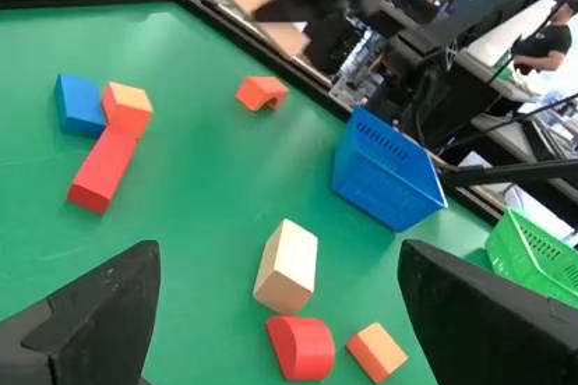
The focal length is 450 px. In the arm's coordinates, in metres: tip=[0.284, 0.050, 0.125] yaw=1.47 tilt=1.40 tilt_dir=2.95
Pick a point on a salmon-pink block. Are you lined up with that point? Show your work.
Salmon-pink block: pixel (264, 91)
Where the gripper would land if it went straight down: below the image
Gap right in the image: about 0.066 m
Gap up in the image: about 0.427 m
Image right, in the arm's axes = (cos(yaw), sin(yaw)) = (cos(1.47), sin(1.47)) = (0.101, 0.995)
Image up, in the arm's axes = (-sin(yaw), cos(yaw)) = (-0.995, 0.101)
Move = gap right * image right + gap up * image up = 0.066 * (0.101, 0.995) + 0.427 * (-0.995, 0.101) = (-0.418, 0.109) m
Goal = tip + move = (0.284, 0.050) + (-0.418, 0.109) = (-0.134, 0.159) m
Length of the move = sqrt((-0.418)^2 + 0.109^2) = 0.432 m
Lined up (within 0.02 m)? 0.432 >= 0.02, so no
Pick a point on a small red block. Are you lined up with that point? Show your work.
Small red block: pixel (300, 336)
Where the gripper would land if it went straight down: below the image
Gap right in the image: about 0.090 m
Gap up in the image: about 0.096 m
Image right, in the arm's axes = (cos(yaw), sin(yaw)) = (cos(1.47), sin(1.47)) = (0.101, 0.995)
Image up, in the arm's axes = (-sin(yaw), cos(yaw)) = (-0.995, 0.101)
Move = gap right * image right + gap up * image up = 0.090 * (0.101, 0.995) + 0.096 * (-0.995, 0.101) = (-0.086, 0.099) m
Goal = tip + move = (0.284, 0.050) + (-0.086, 0.099) = (0.198, 0.149) m
Length of the move = sqrt((-0.086)^2 + 0.099^2) = 0.131 m
Lined up (within 0.02 m)? 0.131 >= 0.02, so no
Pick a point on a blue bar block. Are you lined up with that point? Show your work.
Blue bar block: pixel (81, 113)
Where the gripper would land if it went straight down: below the image
Gap right in the image: about -0.084 m
Gap up in the image: about 0.226 m
Image right, in the arm's axes = (cos(yaw), sin(yaw)) = (cos(1.47), sin(1.47)) = (0.101, 0.995)
Image up, in the arm's axes = (-sin(yaw), cos(yaw)) = (-0.995, 0.101)
Move = gap right * image right + gap up * image up = -0.084 * (0.101, 0.995) + 0.226 * (-0.995, 0.101) = (-0.233, -0.061) m
Goal = tip + move = (0.284, 0.050) + (-0.233, -0.061) = (0.051, -0.011) m
Length of the move = sqrt((-0.233)^2 + (-0.061)^2) = 0.241 m
Lined up (within 0.02 m)? 0.241 >= 0.02, so no
